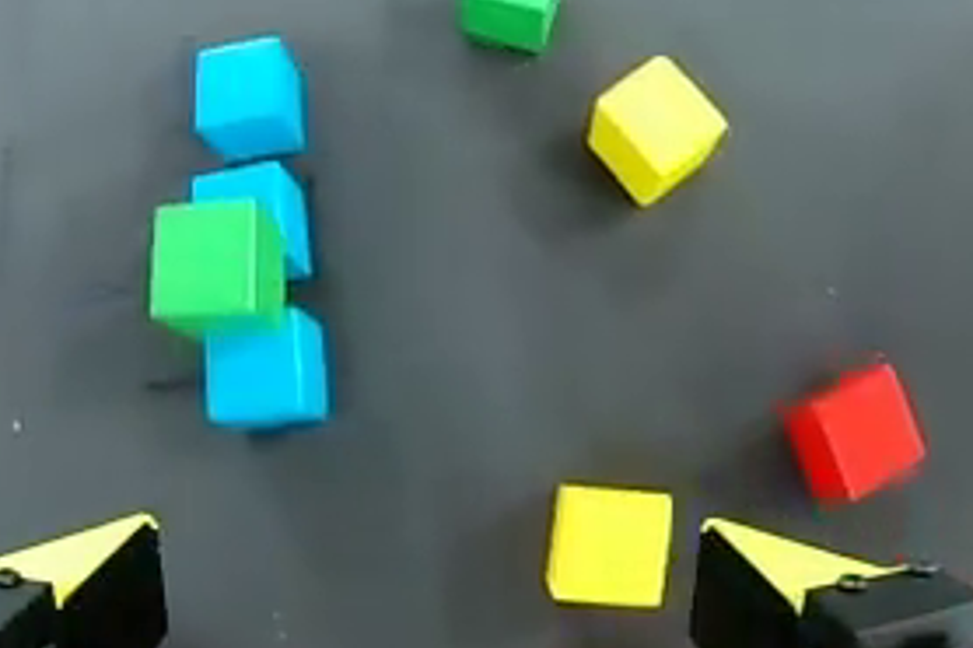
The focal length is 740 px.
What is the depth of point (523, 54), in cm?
25.9
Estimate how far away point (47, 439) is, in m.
0.237
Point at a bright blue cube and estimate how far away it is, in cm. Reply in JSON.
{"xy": [246, 78], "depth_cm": 23.4}
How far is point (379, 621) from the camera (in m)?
0.210
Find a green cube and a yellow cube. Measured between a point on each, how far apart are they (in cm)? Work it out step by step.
Green cube: pixel (218, 253), depth ≈ 18.6 cm
Yellow cube: pixel (652, 124), depth ≈ 21.3 cm
Difference in the image plane ≈ 12.8 cm
Depth difference = 21.3 - 18.6 = 2.7 cm
Total distance = sqrt(difference in the image plane^2 + depth difference^2) = sqrt(12.8^2 + 2.7^2) = 13.1 cm
